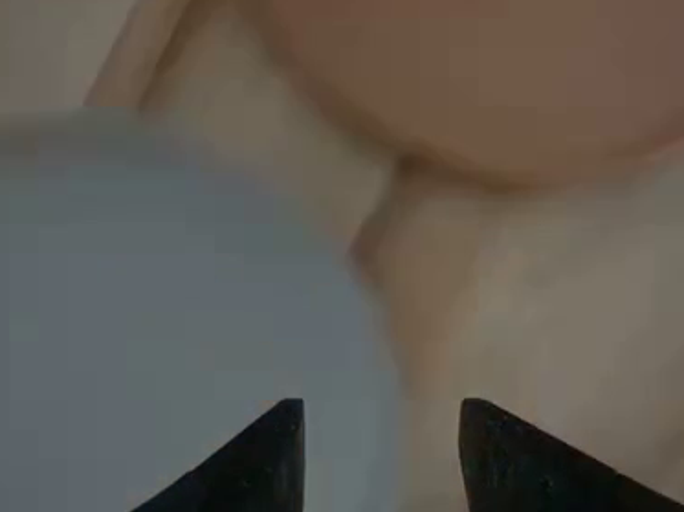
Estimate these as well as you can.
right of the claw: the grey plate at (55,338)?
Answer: nope
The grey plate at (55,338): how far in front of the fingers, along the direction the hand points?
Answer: 72 millimeters
